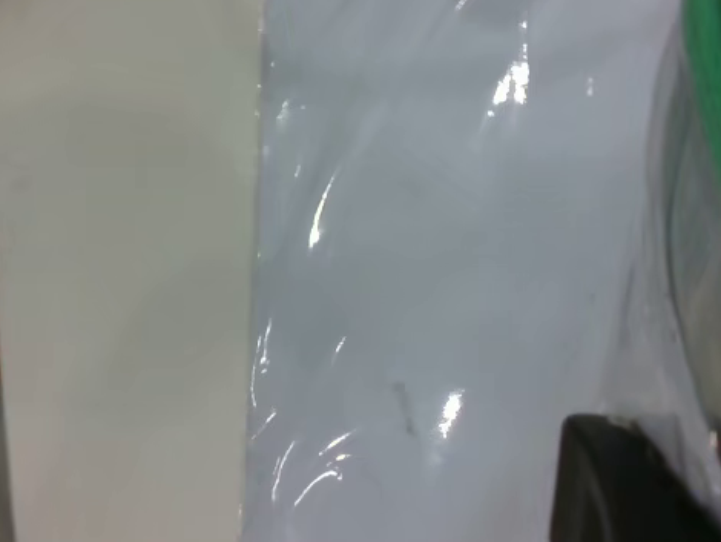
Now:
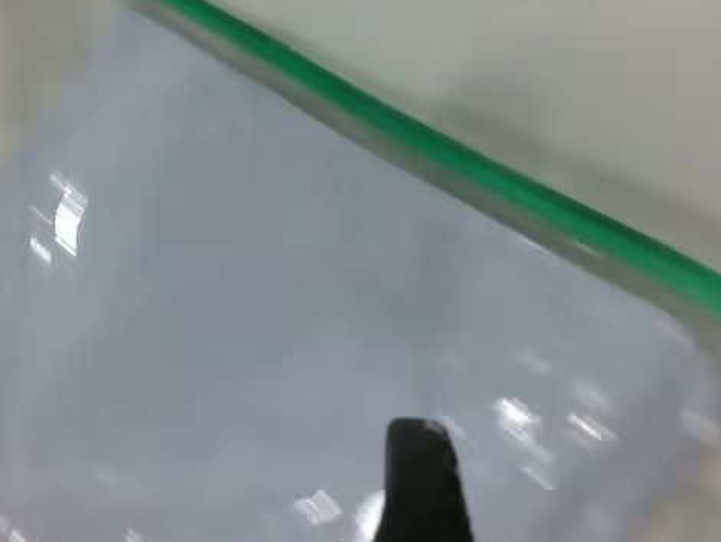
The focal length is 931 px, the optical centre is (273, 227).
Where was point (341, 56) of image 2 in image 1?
out of view
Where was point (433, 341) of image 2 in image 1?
out of view
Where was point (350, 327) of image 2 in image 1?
out of view
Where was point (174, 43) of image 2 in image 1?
out of view
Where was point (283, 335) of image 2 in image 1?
out of view
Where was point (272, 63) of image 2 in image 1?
out of view
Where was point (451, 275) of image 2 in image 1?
out of view
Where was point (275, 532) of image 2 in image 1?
out of view
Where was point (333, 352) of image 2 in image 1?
out of view
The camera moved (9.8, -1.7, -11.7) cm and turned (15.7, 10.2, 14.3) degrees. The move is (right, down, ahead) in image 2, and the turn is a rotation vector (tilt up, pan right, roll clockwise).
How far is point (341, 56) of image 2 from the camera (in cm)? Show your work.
In image 1: out of view, so can't triangulate
Estimated depth: about 34.7 cm
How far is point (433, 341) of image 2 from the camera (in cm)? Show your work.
In image 1: out of view, so can't triangulate
Estimated depth: about 29.2 cm
